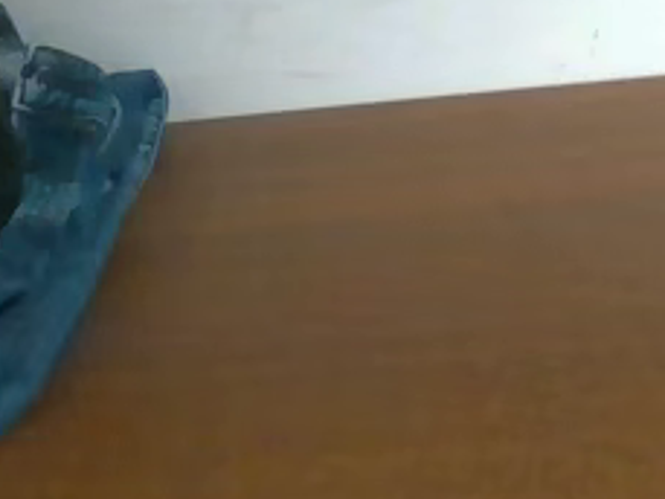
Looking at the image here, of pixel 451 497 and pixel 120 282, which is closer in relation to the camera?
pixel 451 497

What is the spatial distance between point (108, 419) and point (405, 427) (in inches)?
4.61

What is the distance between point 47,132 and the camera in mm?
472

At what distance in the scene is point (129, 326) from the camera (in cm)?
43.2

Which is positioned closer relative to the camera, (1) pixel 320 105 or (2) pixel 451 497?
(2) pixel 451 497

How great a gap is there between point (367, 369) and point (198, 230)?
153 millimetres

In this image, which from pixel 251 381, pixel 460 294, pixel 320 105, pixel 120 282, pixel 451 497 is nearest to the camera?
pixel 451 497

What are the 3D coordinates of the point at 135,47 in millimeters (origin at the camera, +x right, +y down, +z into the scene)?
(-126, -130, 607)

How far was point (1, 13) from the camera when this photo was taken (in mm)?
573

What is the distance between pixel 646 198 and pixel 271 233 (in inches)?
7.64

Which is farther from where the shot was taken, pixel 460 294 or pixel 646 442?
pixel 460 294

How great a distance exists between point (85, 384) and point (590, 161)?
0.962 feet

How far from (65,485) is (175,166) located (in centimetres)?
25.9

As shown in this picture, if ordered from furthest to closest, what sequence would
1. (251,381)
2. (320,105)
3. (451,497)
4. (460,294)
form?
(320,105) > (460,294) > (251,381) > (451,497)

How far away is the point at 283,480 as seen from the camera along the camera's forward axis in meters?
0.34

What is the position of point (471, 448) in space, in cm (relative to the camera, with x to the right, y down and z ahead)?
(5.1, 7.2, 34.2)

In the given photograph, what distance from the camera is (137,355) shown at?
0.41m

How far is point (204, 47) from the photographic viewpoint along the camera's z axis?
606mm

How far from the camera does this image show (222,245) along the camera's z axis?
0.48 meters

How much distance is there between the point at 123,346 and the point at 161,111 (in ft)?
0.68

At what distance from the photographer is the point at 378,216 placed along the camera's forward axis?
493 millimetres

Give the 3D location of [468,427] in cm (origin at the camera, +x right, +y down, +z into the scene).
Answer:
(5.1, 6.6, 35.1)

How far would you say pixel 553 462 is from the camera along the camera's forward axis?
13.00 inches
